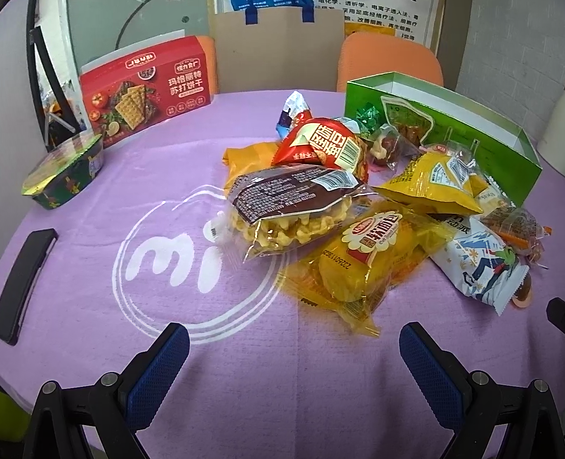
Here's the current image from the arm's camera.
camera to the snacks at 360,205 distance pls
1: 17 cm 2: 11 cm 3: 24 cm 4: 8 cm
1
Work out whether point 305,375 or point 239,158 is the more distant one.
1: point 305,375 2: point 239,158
2
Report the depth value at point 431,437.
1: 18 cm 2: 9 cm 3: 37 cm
2
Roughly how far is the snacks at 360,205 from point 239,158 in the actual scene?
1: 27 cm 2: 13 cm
2
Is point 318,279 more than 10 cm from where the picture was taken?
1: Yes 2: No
1
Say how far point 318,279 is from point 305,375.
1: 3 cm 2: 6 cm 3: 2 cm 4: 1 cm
2
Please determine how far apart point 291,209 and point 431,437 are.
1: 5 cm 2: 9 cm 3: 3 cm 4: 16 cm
4
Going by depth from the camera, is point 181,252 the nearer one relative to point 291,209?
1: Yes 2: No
2
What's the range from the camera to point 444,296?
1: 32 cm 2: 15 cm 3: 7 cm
2
